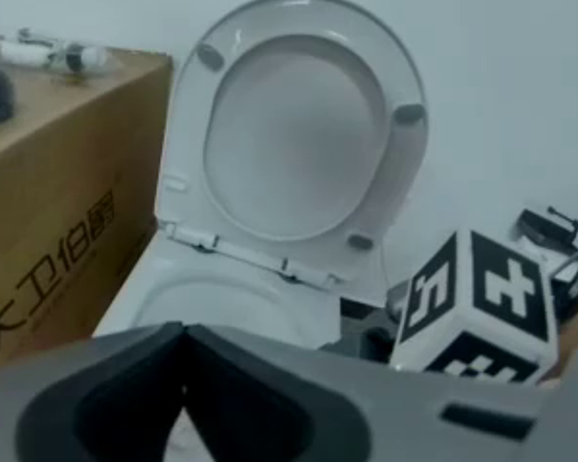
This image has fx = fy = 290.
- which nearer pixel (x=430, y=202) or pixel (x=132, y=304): pixel (x=132, y=304)
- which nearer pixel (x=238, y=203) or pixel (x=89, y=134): pixel (x=89, y=134)
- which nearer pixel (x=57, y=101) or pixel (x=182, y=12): pixel (x=57, y=101)
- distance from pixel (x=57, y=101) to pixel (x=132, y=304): 32.0 cm
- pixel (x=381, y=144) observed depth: 39.2 cm
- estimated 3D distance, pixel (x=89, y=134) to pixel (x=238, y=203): 25.3 cm
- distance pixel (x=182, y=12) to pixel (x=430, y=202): 70.8 cm
